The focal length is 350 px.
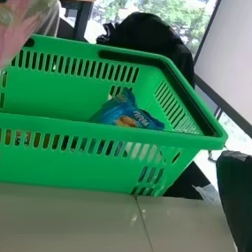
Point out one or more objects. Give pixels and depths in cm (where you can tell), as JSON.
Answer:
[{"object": "dark bag", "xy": [148, 39]}, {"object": "pink packet", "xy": [7, 3], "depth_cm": 33.5}, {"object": "green basket", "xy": [77, 145], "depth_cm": 45.5}]

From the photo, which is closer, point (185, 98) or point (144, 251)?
point (144, 251)

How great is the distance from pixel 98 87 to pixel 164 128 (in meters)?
0.158

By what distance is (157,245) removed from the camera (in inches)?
18.58

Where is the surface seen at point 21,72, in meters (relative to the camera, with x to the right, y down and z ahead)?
(-0.198, -0.103, 0.646)

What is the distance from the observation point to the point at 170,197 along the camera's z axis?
56.7cm

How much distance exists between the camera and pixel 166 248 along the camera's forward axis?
1.550 feet

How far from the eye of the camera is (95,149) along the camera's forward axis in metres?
0.462

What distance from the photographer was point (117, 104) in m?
0.650

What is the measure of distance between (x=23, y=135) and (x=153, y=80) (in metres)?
0.338

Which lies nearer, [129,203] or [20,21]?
[20,21]

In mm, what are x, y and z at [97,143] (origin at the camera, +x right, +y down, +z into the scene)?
(-37, 23, 454)

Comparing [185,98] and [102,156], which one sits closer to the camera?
[102,156]

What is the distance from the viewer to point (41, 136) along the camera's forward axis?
429 millimetres

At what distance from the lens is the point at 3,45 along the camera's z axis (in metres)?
0.364

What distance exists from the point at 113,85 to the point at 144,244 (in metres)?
0.333

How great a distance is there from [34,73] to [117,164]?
274 mm

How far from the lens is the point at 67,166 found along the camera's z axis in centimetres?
48.1
